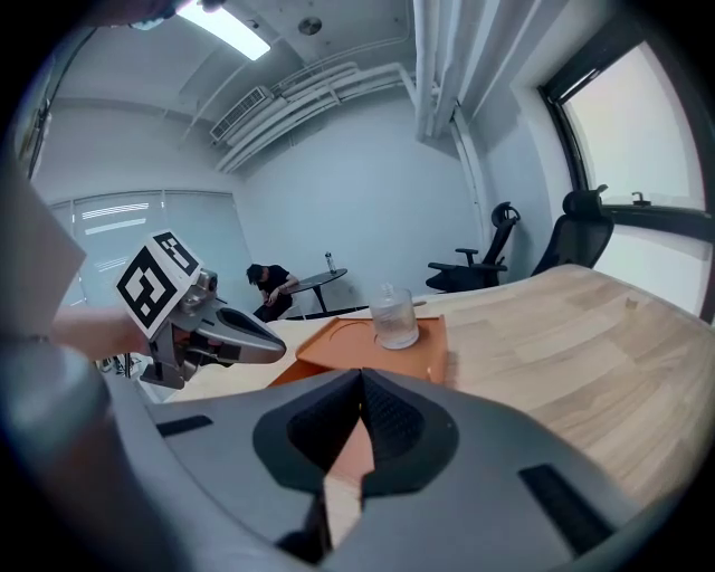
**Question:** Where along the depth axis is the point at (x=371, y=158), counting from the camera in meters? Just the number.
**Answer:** 1.71

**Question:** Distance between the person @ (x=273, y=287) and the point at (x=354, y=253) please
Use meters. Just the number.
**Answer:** 1.12

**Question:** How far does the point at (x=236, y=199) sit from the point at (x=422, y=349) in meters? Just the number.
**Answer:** 3.11

